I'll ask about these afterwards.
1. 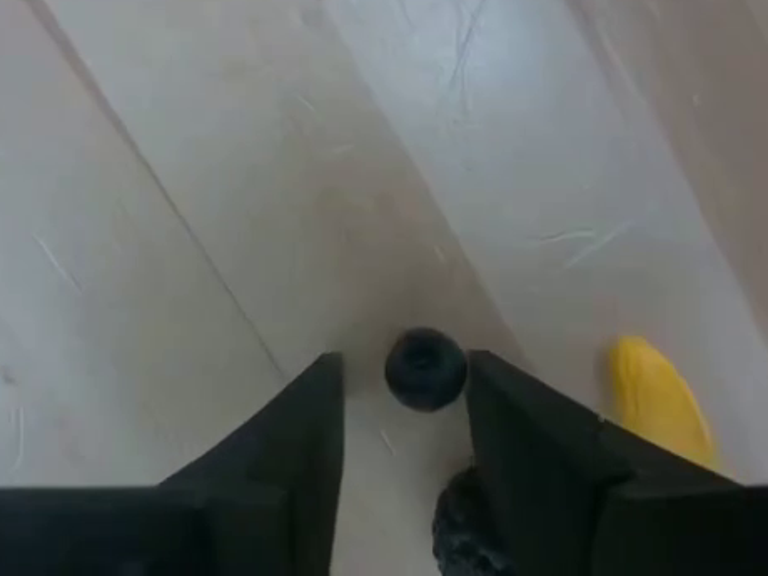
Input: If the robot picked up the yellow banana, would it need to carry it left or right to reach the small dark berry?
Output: left
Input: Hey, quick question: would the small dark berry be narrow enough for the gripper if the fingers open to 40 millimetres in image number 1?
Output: Yes.
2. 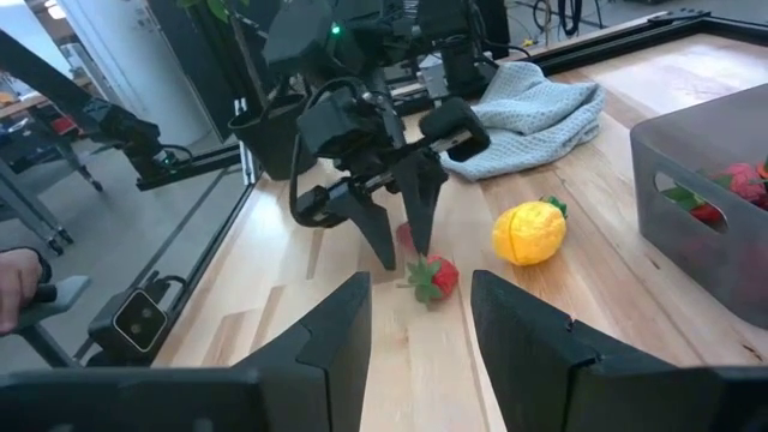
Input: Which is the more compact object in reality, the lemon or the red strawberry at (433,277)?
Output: red strawberry
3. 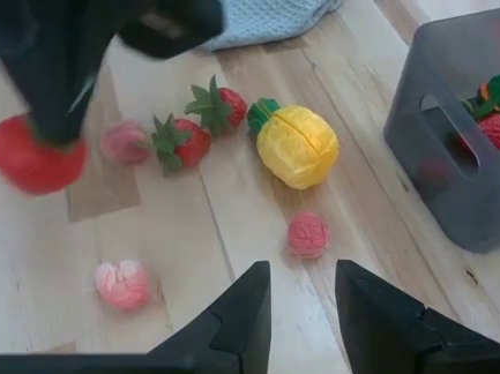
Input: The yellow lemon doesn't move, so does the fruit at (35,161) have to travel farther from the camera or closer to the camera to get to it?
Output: farther
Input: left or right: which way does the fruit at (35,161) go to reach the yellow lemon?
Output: right
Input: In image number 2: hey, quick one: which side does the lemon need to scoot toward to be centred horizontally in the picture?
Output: left
